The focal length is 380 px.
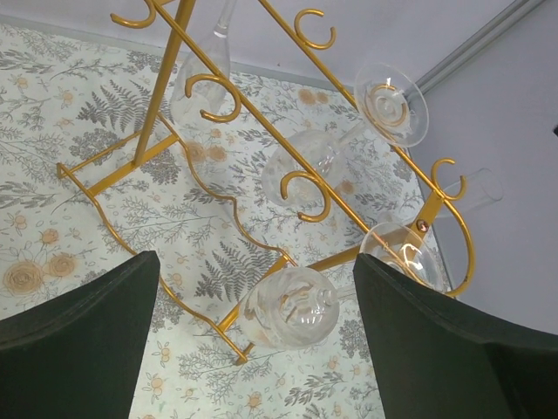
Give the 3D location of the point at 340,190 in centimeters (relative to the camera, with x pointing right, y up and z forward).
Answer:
(11.4, 3.5, 71.0)

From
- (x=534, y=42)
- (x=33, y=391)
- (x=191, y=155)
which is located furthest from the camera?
(x=534, y=42)

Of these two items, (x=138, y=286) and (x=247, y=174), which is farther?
(x=247, y=174)

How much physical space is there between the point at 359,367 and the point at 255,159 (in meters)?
0.376

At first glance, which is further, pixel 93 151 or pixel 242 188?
pixel 242 188

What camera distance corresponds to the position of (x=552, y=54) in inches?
26.71

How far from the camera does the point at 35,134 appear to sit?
18.87 inches

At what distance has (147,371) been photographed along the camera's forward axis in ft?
1.453

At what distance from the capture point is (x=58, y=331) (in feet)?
0.244

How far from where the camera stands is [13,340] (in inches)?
2.52

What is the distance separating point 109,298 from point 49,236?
418 millimetres

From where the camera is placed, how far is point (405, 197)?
0.791 meters

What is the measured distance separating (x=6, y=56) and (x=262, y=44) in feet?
1.329

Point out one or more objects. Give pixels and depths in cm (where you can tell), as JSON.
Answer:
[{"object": "glass bowl", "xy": [289, 307]}, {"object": "rack", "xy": [158, 93], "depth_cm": 34.9}]

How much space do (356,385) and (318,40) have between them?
1.971 ft

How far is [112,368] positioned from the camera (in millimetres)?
101

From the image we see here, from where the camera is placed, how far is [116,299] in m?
0.103

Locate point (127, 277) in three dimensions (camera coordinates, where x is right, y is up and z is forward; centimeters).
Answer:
(-4.7, -2.1, 11.3)
